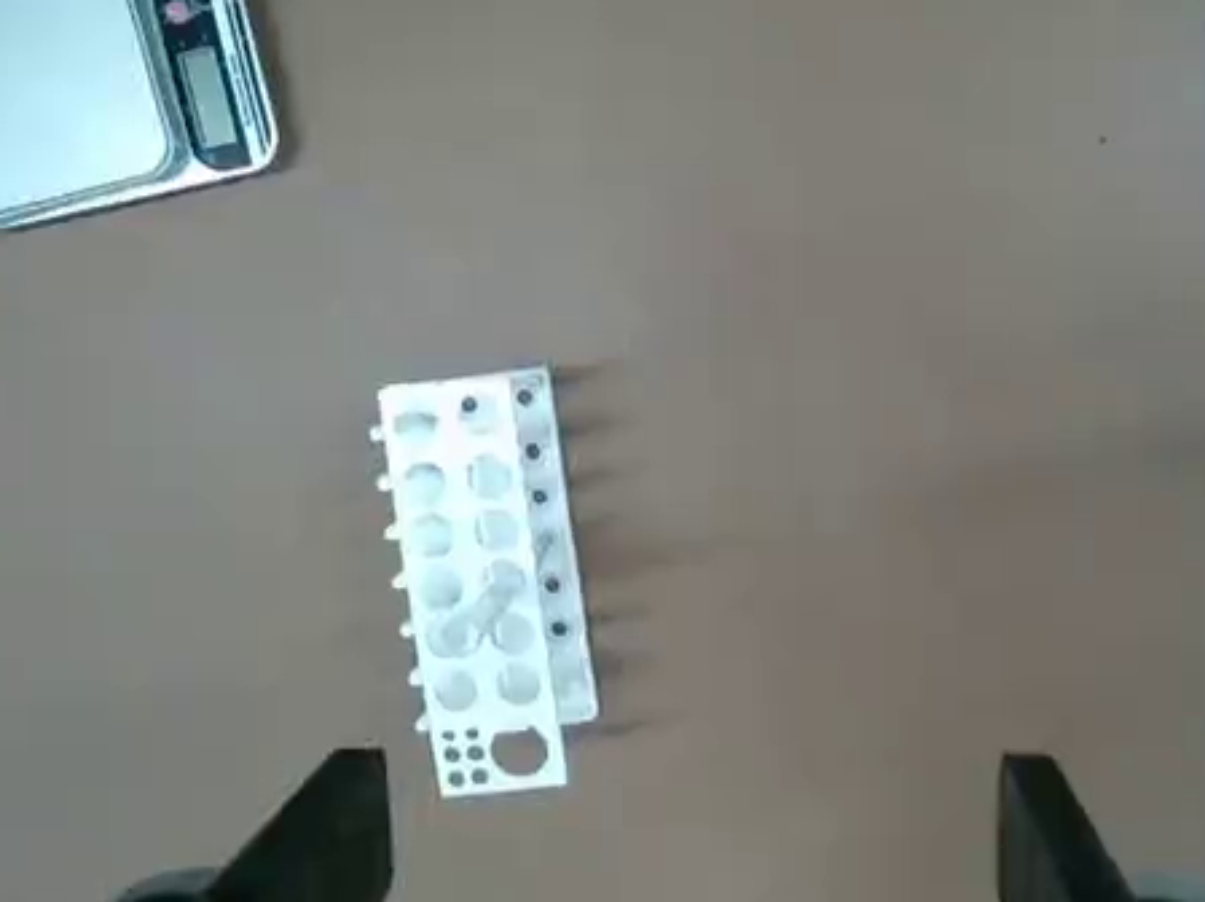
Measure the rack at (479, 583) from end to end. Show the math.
Actual size ≈ 21.9 cm
Opposite edges: (459, 380), (517, 790)
Size in pixels = √((517 − 459)² + (790 − 380)²) = 414 px
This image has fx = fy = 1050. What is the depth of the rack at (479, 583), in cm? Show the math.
Depth = focal length × actual size ÷ size in pixels = 1050 × 21.9 ÷ 414 = 55.5 cm
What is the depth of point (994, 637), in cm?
63.9
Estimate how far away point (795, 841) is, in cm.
65.7
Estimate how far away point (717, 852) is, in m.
0.66
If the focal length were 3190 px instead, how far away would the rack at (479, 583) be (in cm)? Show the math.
Depth = focal length × actual size ÷ size in pixels = 3190 × 21.9 ÷ 414 = 168.7 cm
